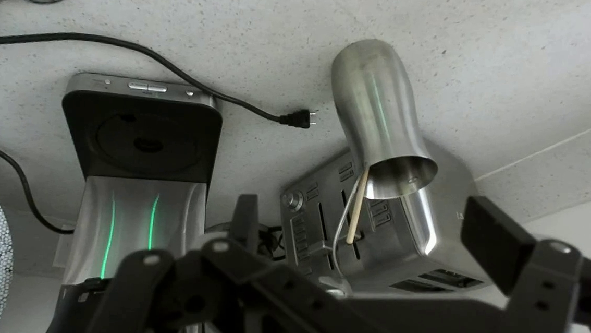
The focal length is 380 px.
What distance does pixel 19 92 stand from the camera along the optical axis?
429mm

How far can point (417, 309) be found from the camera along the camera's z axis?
91 mm

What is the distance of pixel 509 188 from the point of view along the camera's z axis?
672 millimetres

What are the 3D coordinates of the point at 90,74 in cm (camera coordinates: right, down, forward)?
(-22.0, -9.9, 40.5)

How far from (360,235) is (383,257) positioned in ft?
0.134

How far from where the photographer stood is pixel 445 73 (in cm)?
47.5

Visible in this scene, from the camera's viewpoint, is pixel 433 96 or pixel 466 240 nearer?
pixel 466 240

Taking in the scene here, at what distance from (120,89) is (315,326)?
0.397 metres

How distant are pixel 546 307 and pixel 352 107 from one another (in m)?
0.324

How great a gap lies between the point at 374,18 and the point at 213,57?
175 mm

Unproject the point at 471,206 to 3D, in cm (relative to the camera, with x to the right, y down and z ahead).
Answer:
(7.1, 1.6, 15.6)

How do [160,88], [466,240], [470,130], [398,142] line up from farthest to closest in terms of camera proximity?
[470,130]
[160,88]
[398,142]
[466,240]

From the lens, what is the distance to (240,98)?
0.473 metres

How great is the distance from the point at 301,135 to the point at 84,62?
28.3cm

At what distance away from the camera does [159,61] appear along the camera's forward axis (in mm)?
405

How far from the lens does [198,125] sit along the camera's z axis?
45.5 cm

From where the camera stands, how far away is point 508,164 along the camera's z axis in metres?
0.679

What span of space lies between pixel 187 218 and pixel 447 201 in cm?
36.2

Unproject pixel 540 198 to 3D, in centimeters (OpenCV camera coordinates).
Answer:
(40.1, 5.2, 63.5)

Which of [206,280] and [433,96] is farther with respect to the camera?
[433,96]

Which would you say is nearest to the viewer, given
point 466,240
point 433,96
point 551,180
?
point 466,240

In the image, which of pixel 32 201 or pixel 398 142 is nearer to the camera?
pixel 398 142

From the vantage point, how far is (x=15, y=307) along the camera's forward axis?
612 mm
